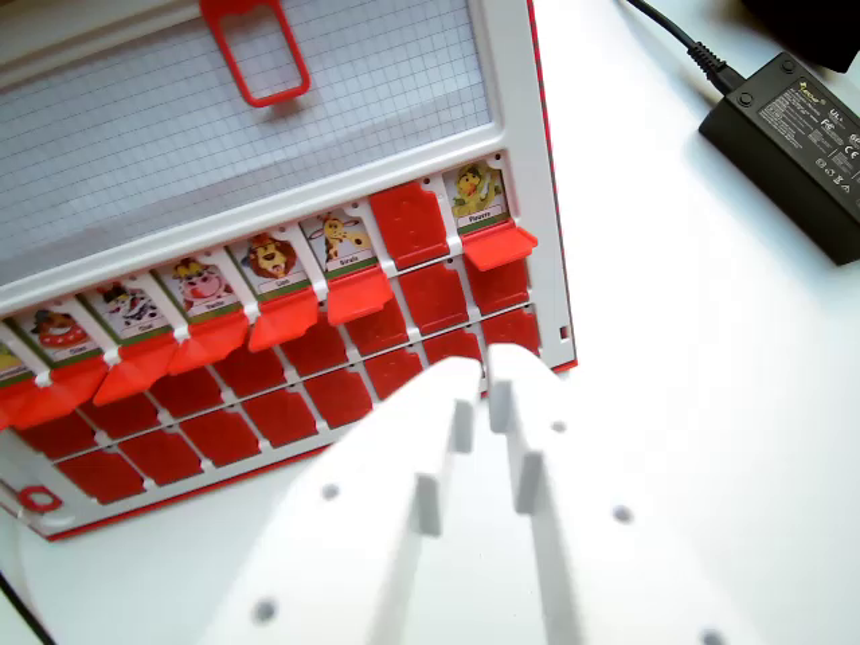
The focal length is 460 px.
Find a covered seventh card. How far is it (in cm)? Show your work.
Pixel: (406, 222)
Edge pixels: (398, 187), (423, 261)
Size in pixels = √((423 - 398)² + (261 - 187)²) = 78 px
True size ≈ 3.4 cm
Depth = focal length × true size / size in pixels = 460 × 3.4 / 78 = 20.1 cm
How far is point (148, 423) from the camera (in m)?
0.221
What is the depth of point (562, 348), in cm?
24.9
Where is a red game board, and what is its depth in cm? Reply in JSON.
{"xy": [518, 161], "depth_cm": 18.8}
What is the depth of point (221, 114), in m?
0.162
